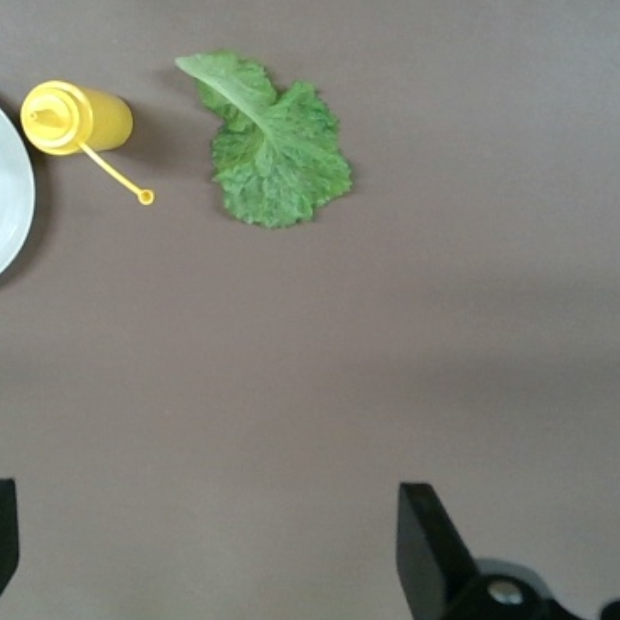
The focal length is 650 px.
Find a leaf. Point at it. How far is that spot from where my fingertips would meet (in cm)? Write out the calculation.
Where the fingertips would meet: pixel (213, 498), depth ≈ 16.4 cm
Leaf: pixel (279, 162), depth ≈ 54.5 cm
Forward = object depth − fingertip depth = 54.5 − 16.4 = 38.1 cm
Right of the fingertips ≈ 3.1 cm
Down from the fingertips ≈ -14.3 cm
Distance = √(forward² + right² + down²) = √(38.1² + 3.1² + (-14.3)²) = 40.8 cm
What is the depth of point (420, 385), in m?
0.602
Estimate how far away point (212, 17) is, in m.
0.539
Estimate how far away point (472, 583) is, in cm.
10.9
